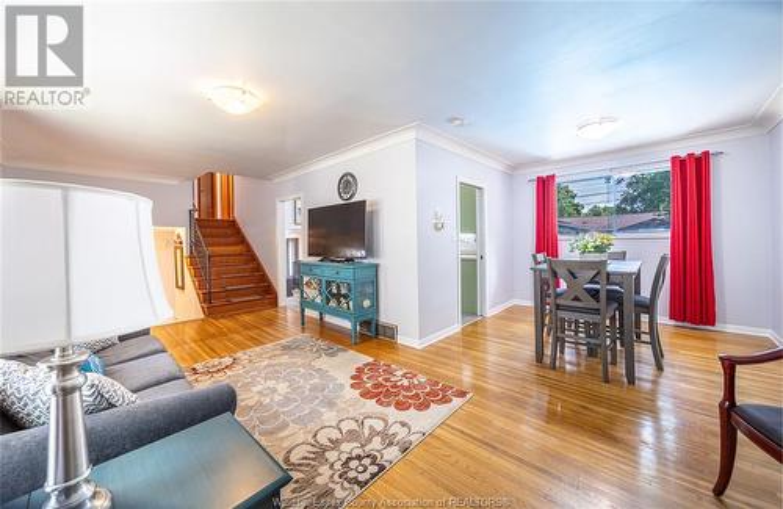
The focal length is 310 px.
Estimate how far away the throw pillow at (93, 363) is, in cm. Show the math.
Edges: (79, 368), (105, 368)
True size ~ 13.2 cm
Size in pixels = 105 - 79 = 26 px
Distance = focal length * true size / size in pixels = 310 * 13.2 / 26 = 157.4 cm
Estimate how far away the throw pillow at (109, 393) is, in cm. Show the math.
Edges: (82, 397), (137, 398)
True size ~ 20.0 cm
Size in pixels = sqrt((137 - 82)**2 + (398 - 397)**2) = 55 px
Distance = focal length * true size / size in pixels = 310 * 20.0 / 55 = 112.7 cm
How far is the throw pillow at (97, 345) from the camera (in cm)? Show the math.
Edges: (77, 348), (119, 340)
True size ~ 30.3 cm
Size in pixels = sqrt((119 - 77)**2 + (348 - 340)**2) = 43 px
Distance = focal length * true size / size in pixels = 310 * 30.3 / 43 = 218.4 cm
